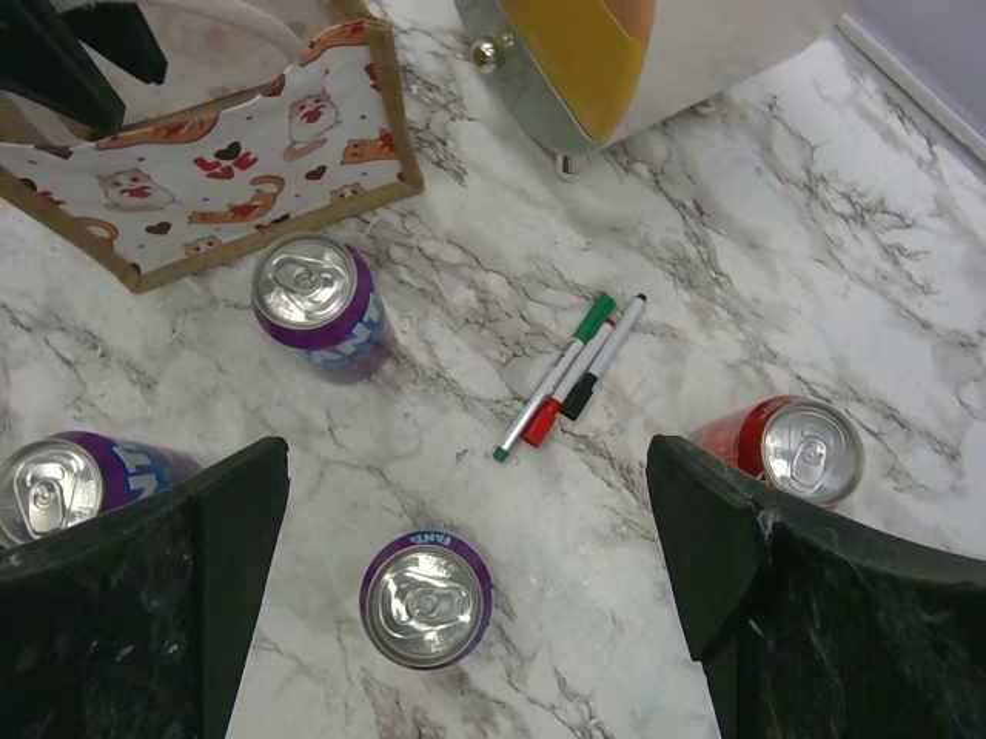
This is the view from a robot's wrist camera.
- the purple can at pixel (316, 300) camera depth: 0.311 m.
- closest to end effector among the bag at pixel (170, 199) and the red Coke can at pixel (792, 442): The red Coke can.
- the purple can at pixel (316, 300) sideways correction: Left 0.083 m.
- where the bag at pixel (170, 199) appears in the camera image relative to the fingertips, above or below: Above.
